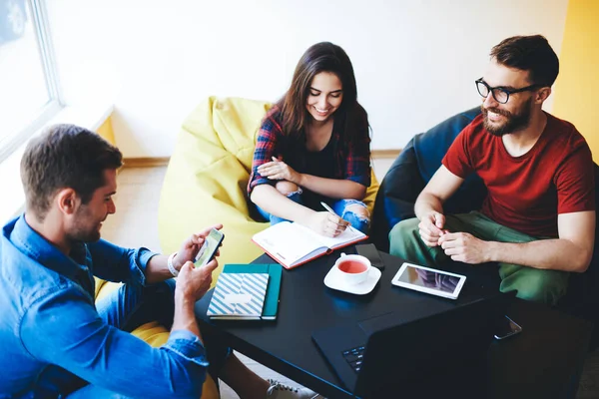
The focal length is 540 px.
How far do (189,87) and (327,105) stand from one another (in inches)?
68.0

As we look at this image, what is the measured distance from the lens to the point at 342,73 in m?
2.00

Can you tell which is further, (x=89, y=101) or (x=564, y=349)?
(x=89, y=101)

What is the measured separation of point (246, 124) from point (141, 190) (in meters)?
1.01

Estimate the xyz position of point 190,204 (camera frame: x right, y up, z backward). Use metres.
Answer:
(-0.48, -0.02, -2.34)

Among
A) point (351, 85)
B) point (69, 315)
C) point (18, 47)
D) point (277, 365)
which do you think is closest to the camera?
point (69, 315)

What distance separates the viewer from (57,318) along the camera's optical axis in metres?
1.09

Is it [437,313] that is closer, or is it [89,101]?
[437,313]

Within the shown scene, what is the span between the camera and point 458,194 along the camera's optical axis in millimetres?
2324

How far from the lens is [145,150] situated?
12.0ft

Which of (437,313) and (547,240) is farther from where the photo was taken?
(547,240)

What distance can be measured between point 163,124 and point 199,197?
1421 mm

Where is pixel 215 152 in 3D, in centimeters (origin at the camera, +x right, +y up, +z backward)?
(-40, 23, -256)

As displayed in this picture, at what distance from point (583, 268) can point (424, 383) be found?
849 millimetres

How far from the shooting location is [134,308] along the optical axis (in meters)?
1.60

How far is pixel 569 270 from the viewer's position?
70.1 inches

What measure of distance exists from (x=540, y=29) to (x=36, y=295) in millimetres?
3533

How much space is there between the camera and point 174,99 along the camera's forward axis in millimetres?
3510

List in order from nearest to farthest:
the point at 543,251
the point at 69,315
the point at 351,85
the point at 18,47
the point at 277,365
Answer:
1. the point at 69,315
2. the point at 277,365
3. the point at 543,251
4. the point at 351,85
5. the point at 18,47

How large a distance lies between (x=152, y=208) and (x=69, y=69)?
1078 mm

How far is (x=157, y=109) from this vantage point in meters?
3.53

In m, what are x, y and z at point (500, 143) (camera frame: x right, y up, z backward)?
(0.73, 0.21, -1.95)

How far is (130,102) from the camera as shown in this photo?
3490 mm
